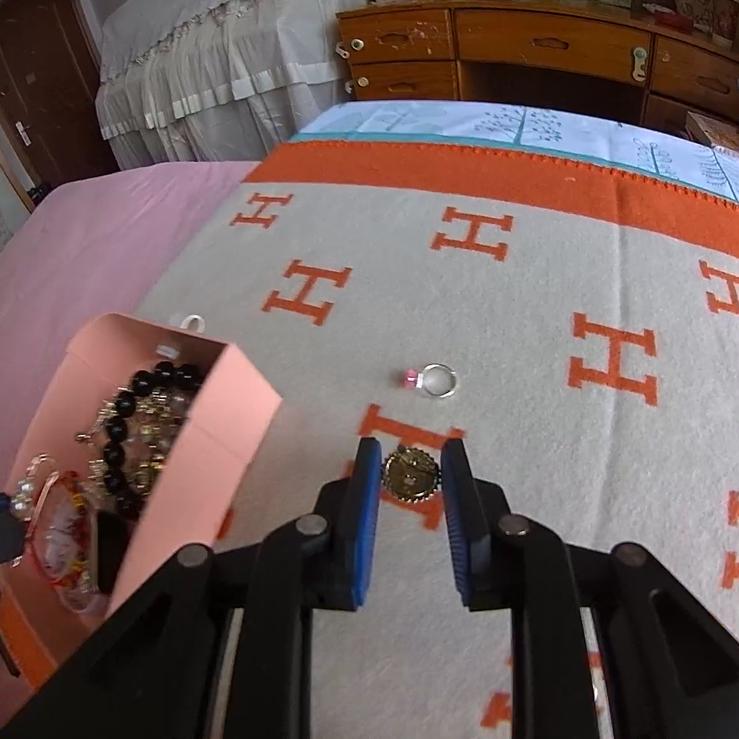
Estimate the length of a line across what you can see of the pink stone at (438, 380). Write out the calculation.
Physical size ≈ 2.3 cm
Edge pixels: (408, 370), (456, 386)
Apparent size = √((456 - 408)² + (386 - 370)²) = 51 px
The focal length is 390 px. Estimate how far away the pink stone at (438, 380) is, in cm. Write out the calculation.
Distance from the camera = focal length × physical size / apparent size = 390 × 2.3 / 51 = 17.6 cm
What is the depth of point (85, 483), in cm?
15.2
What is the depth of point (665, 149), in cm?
28.3
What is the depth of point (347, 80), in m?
1.039
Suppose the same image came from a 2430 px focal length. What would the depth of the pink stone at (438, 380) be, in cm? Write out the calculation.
Distance from the camera = focal length × physical size / apparent size = 2430 × 2.3 / 51 = 109.6 cm
